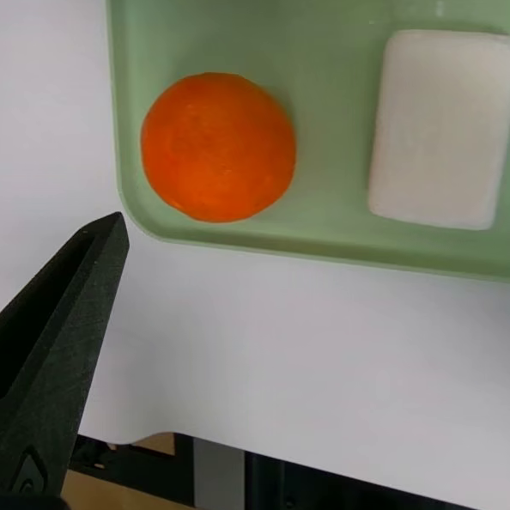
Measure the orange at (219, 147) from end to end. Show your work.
Physical size ≈ 7.2 cm
Opposite edges: (142, 147), (295, 147)
Size in the image = 295 − 142 = 153 px
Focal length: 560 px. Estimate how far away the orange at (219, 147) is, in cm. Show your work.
Distance = focal length × physical size / size in the image = 560 × 7.2 / 153 = 26.4 cm
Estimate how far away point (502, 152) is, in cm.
24.3
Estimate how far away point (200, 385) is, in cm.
37.2
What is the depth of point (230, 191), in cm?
25.3
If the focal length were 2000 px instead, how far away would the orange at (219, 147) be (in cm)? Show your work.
Distance = focal length × physical size / size in the image = 2000 × 7.2 / 153 = 94.1 cm
